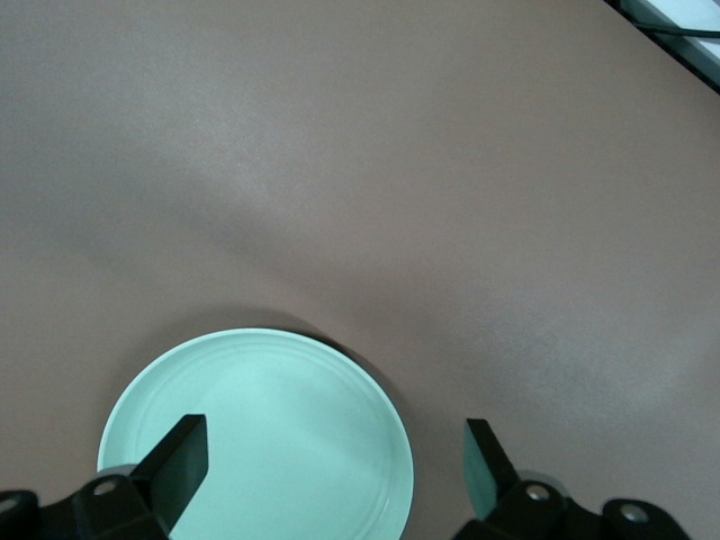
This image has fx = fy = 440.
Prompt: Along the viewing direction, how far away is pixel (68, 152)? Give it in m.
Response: around 0.276 m

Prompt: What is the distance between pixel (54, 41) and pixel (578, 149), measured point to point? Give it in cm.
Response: around 34.2 cm

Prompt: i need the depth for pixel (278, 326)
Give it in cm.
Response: around 29.4 cm

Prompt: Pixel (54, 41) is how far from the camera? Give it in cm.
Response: around 26.9 cm

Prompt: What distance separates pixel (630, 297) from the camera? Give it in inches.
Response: around 11.9 in

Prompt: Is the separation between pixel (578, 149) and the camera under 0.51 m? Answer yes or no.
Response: yes

